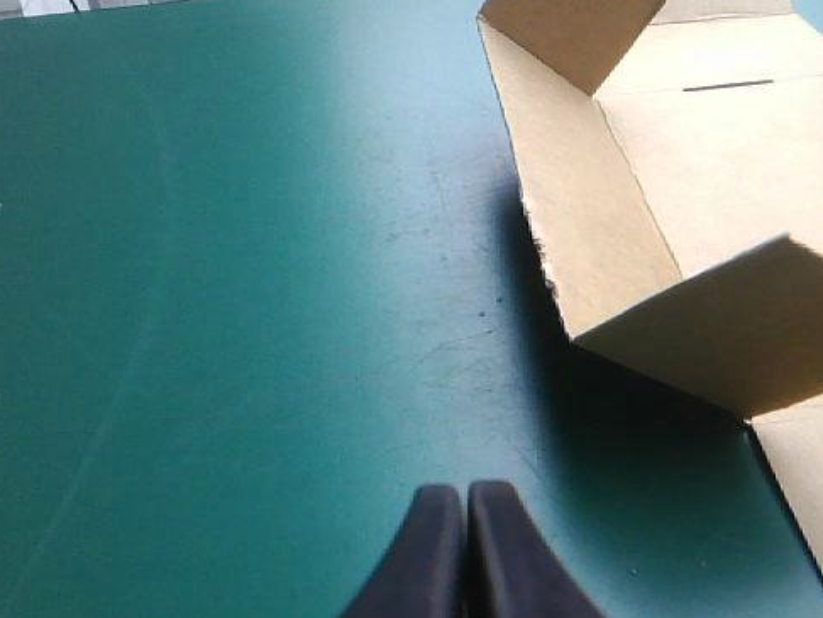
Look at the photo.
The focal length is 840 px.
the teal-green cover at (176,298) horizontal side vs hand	left
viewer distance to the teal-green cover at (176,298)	0.42 meters
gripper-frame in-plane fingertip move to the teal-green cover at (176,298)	0.14 meters left, 0.06 meters down
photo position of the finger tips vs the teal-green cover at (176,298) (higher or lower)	lower
